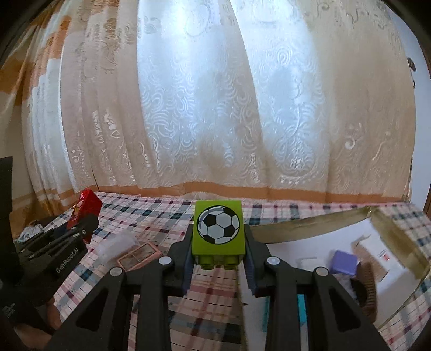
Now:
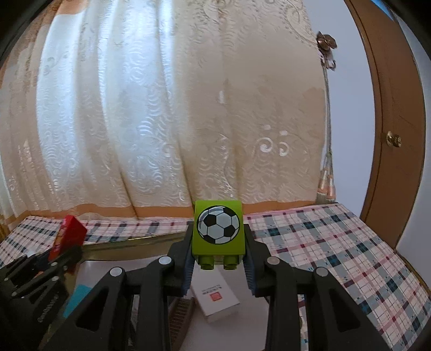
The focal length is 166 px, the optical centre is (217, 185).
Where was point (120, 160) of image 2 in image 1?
[270, 138]
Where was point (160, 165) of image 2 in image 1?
[314, 149]
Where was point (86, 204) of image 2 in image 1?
[196, 182]
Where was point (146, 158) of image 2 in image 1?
[303, 141]
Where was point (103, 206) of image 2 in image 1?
[229, 185]
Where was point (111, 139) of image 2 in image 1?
[263, 115]
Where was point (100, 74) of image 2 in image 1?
[249, 44]
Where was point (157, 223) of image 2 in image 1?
[296, 206]
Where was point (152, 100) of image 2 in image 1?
[316, 88]
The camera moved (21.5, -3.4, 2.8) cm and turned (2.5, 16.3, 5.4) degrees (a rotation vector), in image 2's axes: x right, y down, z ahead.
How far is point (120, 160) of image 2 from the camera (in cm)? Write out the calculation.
Match in image 1: (270, 138)
Lens distortion: too large to triangulate
Depth: about 31.2 cm
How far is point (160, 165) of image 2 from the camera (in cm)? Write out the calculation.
Match in image 1: (314, 149)
Lens distortion: too large to triangulate
Depth: about 31.3 cm
